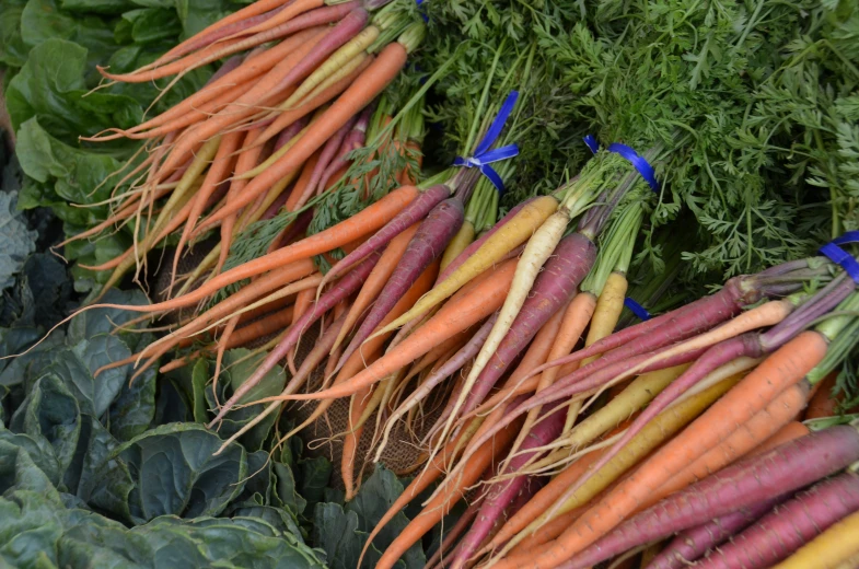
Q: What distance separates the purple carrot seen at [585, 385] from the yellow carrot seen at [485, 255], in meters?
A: Estimated: 0.098m.
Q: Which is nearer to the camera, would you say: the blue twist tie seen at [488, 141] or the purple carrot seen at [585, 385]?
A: The purple carrot is closer to the camera.
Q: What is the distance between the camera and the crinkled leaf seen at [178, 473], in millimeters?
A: Close to 539mm.
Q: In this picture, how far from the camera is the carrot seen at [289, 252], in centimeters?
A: About 55.6cm from the camera.
